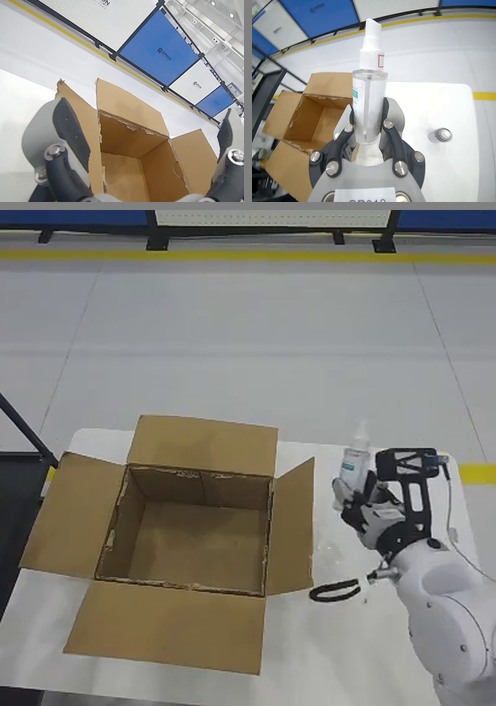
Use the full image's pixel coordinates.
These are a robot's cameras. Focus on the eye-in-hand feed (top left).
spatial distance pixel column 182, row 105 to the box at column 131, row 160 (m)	3.6
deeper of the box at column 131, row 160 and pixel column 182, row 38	pixel column 182, row 38
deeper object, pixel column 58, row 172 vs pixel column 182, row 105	pixel column 182, row 105
